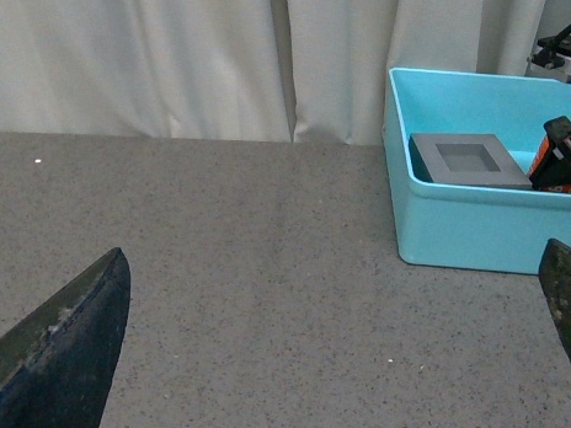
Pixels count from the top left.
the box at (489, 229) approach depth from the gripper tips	26.7 cm
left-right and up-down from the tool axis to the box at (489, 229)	right 17.2 cm / down 19.3 cm
